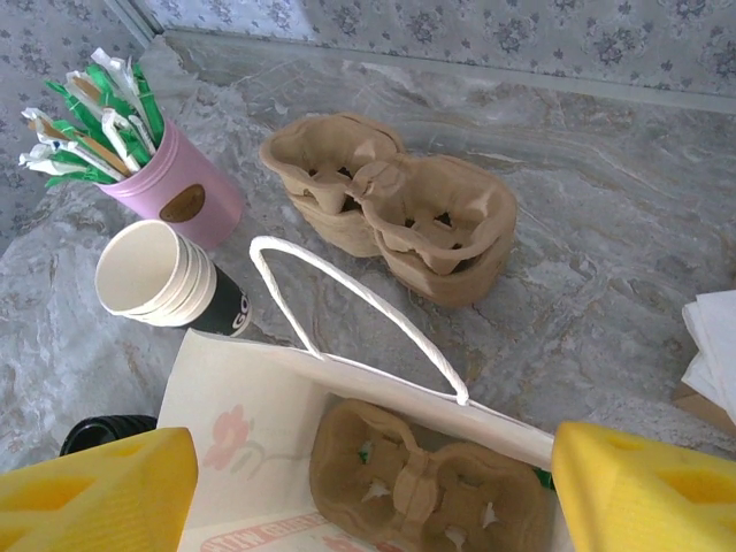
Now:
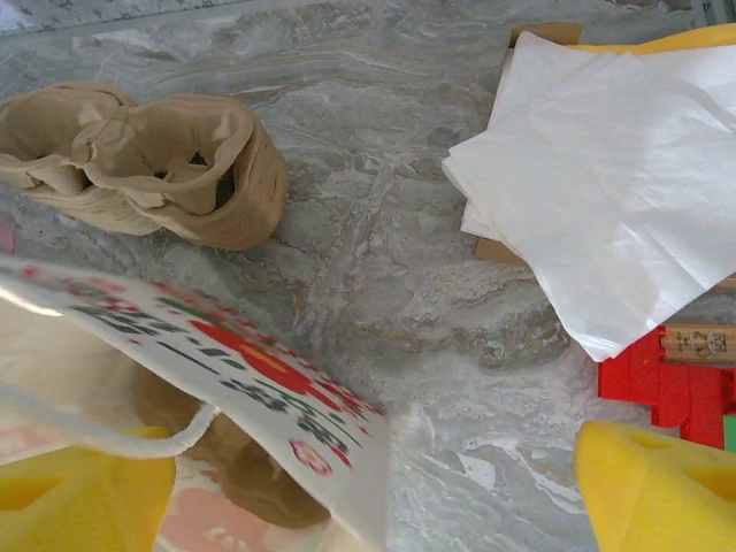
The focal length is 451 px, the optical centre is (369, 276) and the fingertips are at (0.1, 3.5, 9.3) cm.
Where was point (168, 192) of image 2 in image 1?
[424, 250]
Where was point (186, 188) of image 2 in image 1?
[449, 256]
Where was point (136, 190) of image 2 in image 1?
[394, 235]
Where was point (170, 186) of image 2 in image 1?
[435, 249]
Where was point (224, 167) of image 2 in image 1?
[484, 247]
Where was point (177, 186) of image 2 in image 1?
[442, 252]
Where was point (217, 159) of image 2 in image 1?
[479, 236]
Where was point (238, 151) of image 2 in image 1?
[498, 234]
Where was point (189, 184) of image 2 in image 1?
[452, 253]
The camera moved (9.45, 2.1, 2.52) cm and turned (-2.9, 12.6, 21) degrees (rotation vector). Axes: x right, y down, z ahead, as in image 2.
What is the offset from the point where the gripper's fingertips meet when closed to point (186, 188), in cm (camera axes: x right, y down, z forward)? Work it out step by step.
Same point in image 1: (449, 256)
Lens distortion: small
With the camera's turn undone = (449, 256) rotated by (2.9, -12.6, -21) degrees = (335, 225)
Disparity in x = 335 − 186 = 149 px
Pixels from centre = 335 − 369 = -34 px
Depth = (focal length × move right − pixels from centre × move ahead) ÷ disparity = (451 × 9.45 − (-34) × 2.52) ÷ 149 = (4261.95 − (-85.68)) ÷ 149 = 4347.63 ÷ 149 = 29.2 cm
Right of the camera = (x − centre x) × depth ÷ focal length = (186 − 369) × 29.2 ÷ 451 = -11.8 cm
Down from the camera = (y − centre y) × depth ÷ focal length = (188 − 276) × 29.2 ÷ 451 = -5.7 cm
Offset = (right, down, depth) − fingertips = (-11.8, -5.7, 29.2) − (0.1, 3.5, 9.3) = (-11.9, -9.2, 19.9) cm
Between the fingers? no
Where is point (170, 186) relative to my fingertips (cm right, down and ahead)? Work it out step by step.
Same point in image 1: (435, 249)
Lens distortion: small
With the camera's turn undone = (435, 249) rotated by (2.9, -12.6, -21) degrees = (319, 223)
Disparity in x = 319 − 170 = 149 px
Pixels from centre = 319 − 369 = -50 px
Depth = (focal length × move right − pixels from centre × move ahead) ÷ disparity = (451 × 9.45 − (-50) × 2.52) ÷ 149 = (4261.95 − (-126)) ÷ 149 = 4387.95 ÷ 149 = 29.4 cm
Right of the camera = (x − centre x) × depth ÷ focal length = (170 − 369) × 29.4 ÷ 451 = -13.0 cm
Down from the camera = (y − centre y) × depth ÷ focal length = (186 − 276) × 29.4 ÷ 451 = -5.9 cm
Offset = (right, down, depth) − fingertips = (-13.0, -5.9, 29.4) − (0.1, 3.5, 9.3) = (-13.1, -9.4, 20.1) cm
Between the fingers? no
